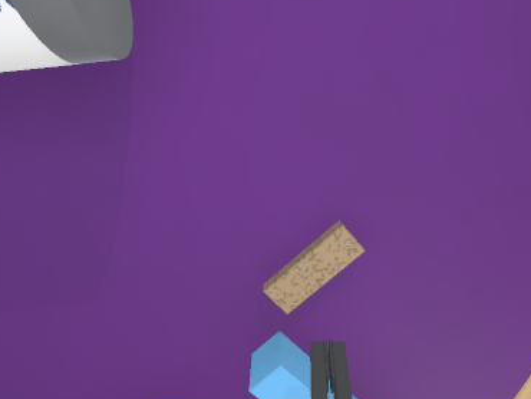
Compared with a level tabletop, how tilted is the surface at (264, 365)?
90°
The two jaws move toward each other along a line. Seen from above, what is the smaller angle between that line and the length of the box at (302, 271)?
41°
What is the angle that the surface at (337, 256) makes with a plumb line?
90°
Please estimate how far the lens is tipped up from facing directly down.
13°
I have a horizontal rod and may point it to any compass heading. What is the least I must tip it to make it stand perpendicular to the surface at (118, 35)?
0°
